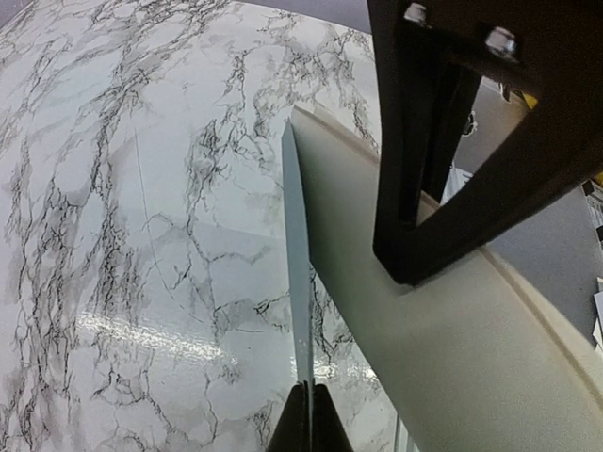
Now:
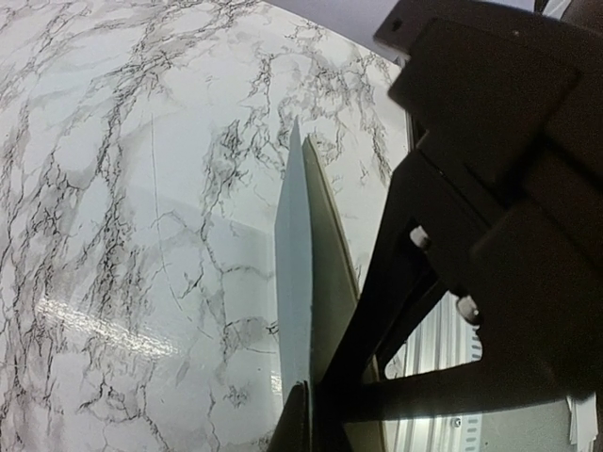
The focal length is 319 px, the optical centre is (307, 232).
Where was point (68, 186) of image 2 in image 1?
[68, 206]
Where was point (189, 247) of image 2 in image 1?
[177, 242]
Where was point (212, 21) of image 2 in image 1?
[184, 30]
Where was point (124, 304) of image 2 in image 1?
[124, 300]
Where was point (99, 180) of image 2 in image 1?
[94, 196]
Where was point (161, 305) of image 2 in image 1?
[156, 297]
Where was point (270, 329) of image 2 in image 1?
[258, 309]
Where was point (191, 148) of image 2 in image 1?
[173, 153]
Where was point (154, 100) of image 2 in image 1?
[136, 115]
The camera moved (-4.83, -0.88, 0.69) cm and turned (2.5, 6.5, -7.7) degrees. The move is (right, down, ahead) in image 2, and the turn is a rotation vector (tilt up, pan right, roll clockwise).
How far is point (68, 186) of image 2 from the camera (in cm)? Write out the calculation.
Match in image 1: (68, 206)
Lens distortion: too large to triangulate
Depth by eye ≈ 20.7 cm
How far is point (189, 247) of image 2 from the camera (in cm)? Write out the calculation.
Match in image 1: (177, 242)
Lens distortion: too large to triangulate
Depth by eye ≈ 23.4 cm
